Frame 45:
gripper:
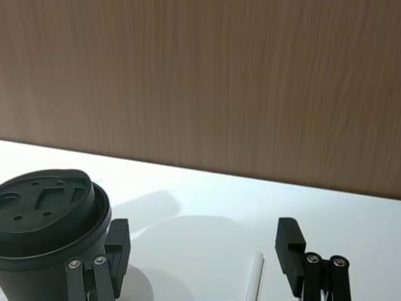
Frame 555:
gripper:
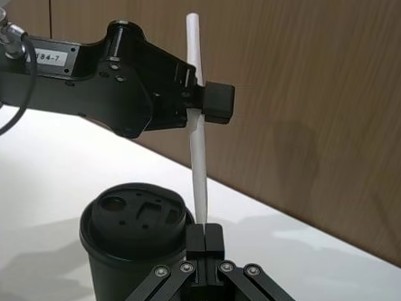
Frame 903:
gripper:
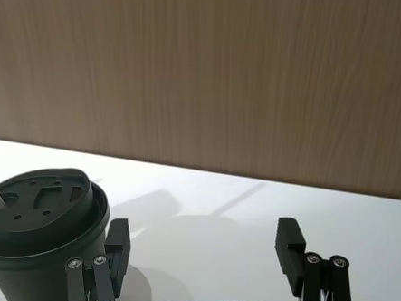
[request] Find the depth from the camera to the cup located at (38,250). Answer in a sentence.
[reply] The depth of the cup located at (38,250) is 19.8cm.
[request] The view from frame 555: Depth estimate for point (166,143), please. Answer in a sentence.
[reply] The distance between the lens and point (166,143) is 56.6cm.
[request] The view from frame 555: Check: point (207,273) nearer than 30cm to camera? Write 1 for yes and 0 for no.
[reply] 1
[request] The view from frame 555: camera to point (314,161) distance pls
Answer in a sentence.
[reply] Point (314,161) sits 44.2cm from the camera.
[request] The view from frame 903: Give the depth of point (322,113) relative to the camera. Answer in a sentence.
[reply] The range from the camera to point (322,113) is 39.7cm.
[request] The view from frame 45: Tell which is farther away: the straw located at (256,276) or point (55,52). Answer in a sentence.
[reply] Seen from the camera, of the straw located at (256,276) and point (55,52) the further one is point (55,52).
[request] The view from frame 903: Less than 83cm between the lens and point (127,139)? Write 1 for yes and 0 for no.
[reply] 1
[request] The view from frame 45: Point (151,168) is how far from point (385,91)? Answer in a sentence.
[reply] Point (151,168) lies at a distance from point (385,91) of about 28.8cm.
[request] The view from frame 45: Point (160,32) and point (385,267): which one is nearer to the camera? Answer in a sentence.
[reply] In the depth comparison of point (160,32) and point (385,267), the closer one is point (385,267).
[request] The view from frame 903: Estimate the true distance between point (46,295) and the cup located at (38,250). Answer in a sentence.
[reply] The vector from point (46,295) to the cup located at (38,250) has a length of 3.7cm.
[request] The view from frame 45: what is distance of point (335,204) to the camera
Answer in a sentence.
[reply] Point (335,204) sits 40.8cm from the camera.
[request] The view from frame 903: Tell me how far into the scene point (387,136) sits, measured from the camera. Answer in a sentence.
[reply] Point (387,136) has a depth from the camera of 39.1cm.
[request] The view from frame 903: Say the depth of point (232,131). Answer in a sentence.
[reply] The depth of point (232,131) is 43.7cm.
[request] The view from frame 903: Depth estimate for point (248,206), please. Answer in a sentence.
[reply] The z-distance from the camera to point (248,206) is 40.3cm.
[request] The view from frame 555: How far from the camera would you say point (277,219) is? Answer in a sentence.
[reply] From the look of it, point (277,219) is 47.5cm from the camera.
